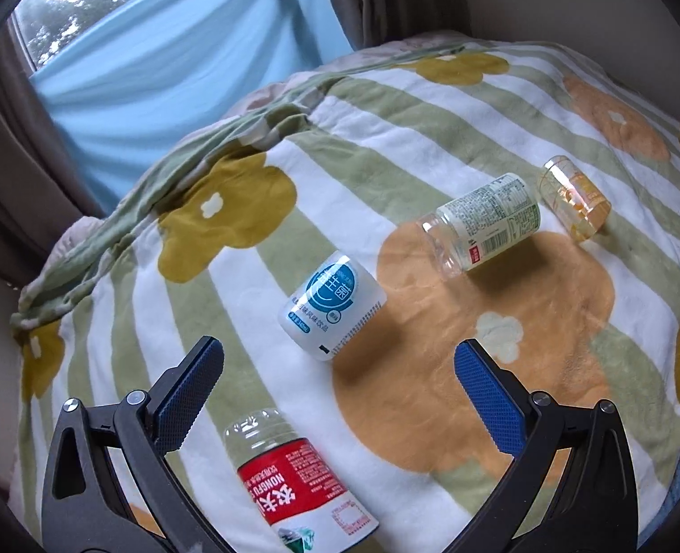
what is distance of point [202, 163] to the camera
(in inches)
16.4
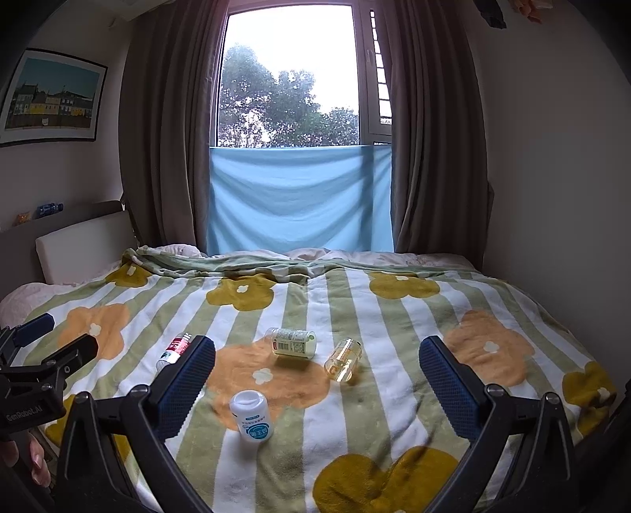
what is distance of point [239, 306] to the camera
(in inches)
29.0
